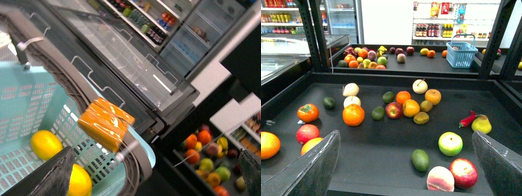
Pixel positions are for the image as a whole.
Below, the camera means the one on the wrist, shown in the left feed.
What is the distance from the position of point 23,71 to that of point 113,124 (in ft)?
0.824

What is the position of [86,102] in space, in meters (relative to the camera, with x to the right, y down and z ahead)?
(-0.045, 0.005, 0.216)

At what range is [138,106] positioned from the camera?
36.49 inches

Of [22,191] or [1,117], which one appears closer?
[22,191]

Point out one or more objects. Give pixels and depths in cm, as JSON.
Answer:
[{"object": "orange packet", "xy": [106, 122], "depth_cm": 20.4}, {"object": "teal basket", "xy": [3, 113], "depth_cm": 39.2}]

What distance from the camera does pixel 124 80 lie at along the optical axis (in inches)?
40.88

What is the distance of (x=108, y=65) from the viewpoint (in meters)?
1.069

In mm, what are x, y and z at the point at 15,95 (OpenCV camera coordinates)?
(-211, -4, 389)

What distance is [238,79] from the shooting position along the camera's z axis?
0.358 m

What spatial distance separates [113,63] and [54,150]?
0.704m

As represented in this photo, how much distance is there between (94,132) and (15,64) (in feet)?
0.801

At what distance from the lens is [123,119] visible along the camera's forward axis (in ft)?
0.716

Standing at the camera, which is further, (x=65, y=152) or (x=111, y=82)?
(x=111, y=82)

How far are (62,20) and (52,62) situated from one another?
1047 mm

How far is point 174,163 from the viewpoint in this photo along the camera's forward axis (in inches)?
36.75

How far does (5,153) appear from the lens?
43.9cm

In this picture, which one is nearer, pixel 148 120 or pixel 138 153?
pixel 138 153

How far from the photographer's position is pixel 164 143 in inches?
36.03
